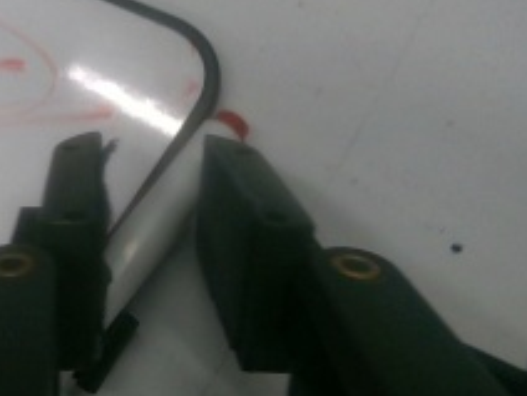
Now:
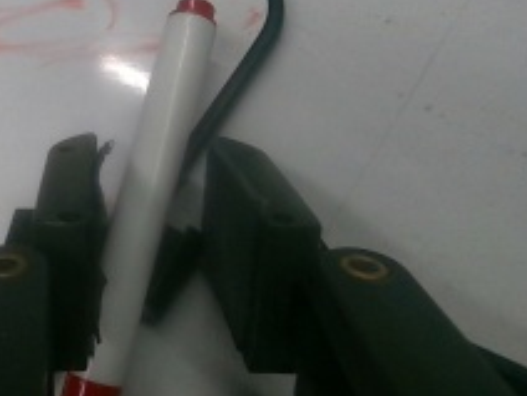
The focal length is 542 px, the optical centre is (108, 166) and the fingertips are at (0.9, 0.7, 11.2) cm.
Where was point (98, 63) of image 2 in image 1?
[39, 130]
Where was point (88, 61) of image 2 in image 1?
[29, 127]
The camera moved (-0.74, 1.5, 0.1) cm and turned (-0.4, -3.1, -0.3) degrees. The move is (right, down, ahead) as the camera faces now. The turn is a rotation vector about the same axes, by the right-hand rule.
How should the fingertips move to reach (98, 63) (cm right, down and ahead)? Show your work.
In image 1: (39, 130)
Lens distortion: small
With the camera's turn undone = (39, 130) rotated by (0.4, 3.1, 0.3) degrees = (69, 126)
Disparity in y = 126 - 63 = 63 px
Pixels from centre = 126 - 166 = -40 px
Depth = (focal length × move down - pixels from centre × move ahead) / disparity = (542 × 1.5 - (-40) × 0.1) / 63 = (813 - (-4)) / 63 = 817 / 63 = 13.0 cm
Right of the camera = (x - centre x) × depth / focal length = (98 - 108) × 13.0 / 542 = -0.2 cm
Down from the camera = (y - centre y) × depth / focal length = (63 - 166) × 13.0 / 542 = -2.5 cm
Offset = (right, down, depth) - fingertips = (-0.2, -2.5, 13.0) - (0.9, 0.7, 11.2) = (-1.1, -3.2, 1.8) cm
Would the fingertips close on that exact spot? no
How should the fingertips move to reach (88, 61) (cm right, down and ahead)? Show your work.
In image 1: (29, 127)
Lens distortion: small
With the camera's turn undone = (29, 127) rotated by (0.4, 3.1, 0.3) degrees = (59, 123)
Disparity in y = 123 - 61 = 62 px
Pixels from centre = 123 - 166 = -43 px
Depth = (focal length × move down - pixels from centre × move ahead) / disparity = (542 × 1.5 - (-43) × 0.1) / 62 = (813 - (-4.3)) / 62 = 817.3 / 62 = 13.2 cm
Right of the camera = (x - centre x) × depth / focal length = (88 - 108) × 13.2 / 542 = -0.5 cm
Down from the camera = (y - centre y) × depth / focal length = (61 - 166) × 13.2 / 542 = -2.6 cm
Offset = (right, down, depth) - fingertips = (-0.5, -2.6, 13.2) - (0.9, 0.7, 11.2) = (-1.4, -3.3, 2.0) cm
Would the fingertips close on that exact spot? no
